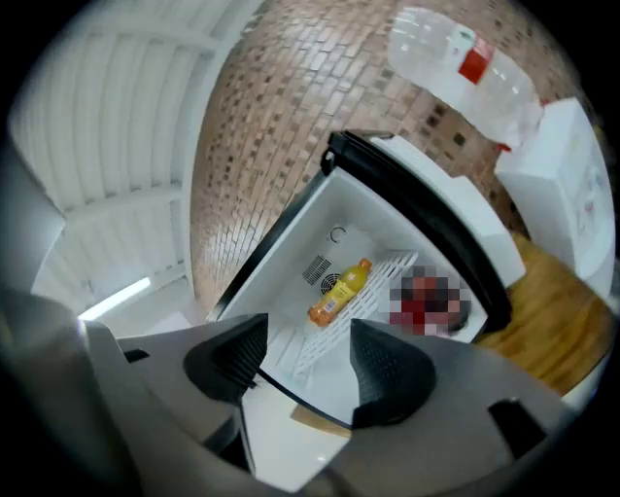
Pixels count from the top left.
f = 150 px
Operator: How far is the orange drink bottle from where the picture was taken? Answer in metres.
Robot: Approximately 0.353 meters
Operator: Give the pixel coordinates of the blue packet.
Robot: Not found
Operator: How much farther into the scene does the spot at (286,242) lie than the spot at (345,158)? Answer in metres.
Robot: Approximately 0.063 meters
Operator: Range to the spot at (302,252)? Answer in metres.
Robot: Approximately 0.384 meters
